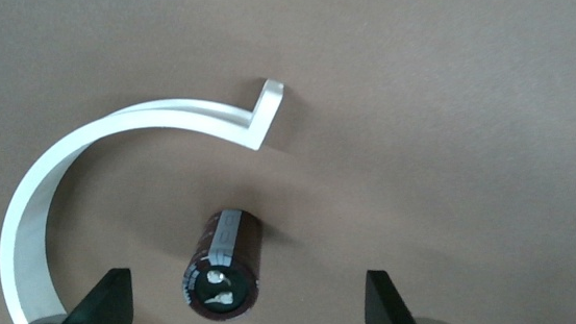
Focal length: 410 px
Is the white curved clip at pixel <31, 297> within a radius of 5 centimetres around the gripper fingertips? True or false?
false
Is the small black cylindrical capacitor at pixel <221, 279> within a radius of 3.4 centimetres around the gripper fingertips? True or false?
true
